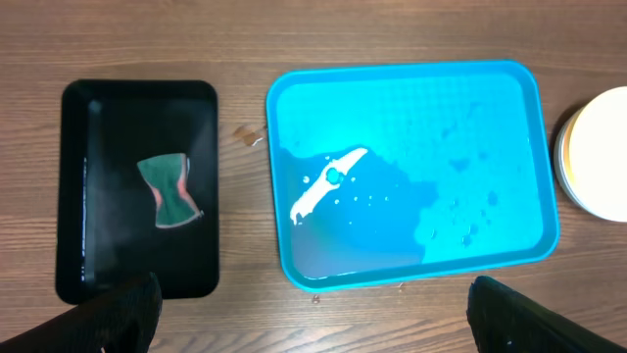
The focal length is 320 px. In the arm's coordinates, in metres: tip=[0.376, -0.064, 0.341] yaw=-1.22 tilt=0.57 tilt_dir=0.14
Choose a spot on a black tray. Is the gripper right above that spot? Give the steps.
Black tray: pixel (131, 121)
Spot straight below the gripper: (279, 227)
Error right in the picture ~ -0.201 m
Error up in the picture ~ 0.141 m
Picture right, in the arm's axes = (cos(yaw), sin(yaw)) = (cos(-1.22), sin(-1.22)) = (0.344, -0.939)
Picture up, in the arm's axes = (-sin(yaw), cos(yaw)) = (0.939, 0.344)
Move = error right * picture right + error up * picture up = -0.201 * (0.344, -0.939) + 0.141 * (0.939, 0.344) = (0.063, 0.237) m
New position = tip + move = (0.376, -0.064) + (0.063, 0.237) = (0.439, 0.173) m
Distance to move = sqrt(0.063**2 + 0.237**2) = 0.245 m
Lined up (within 0.02 m)? 0.245 >= 0.02, so no
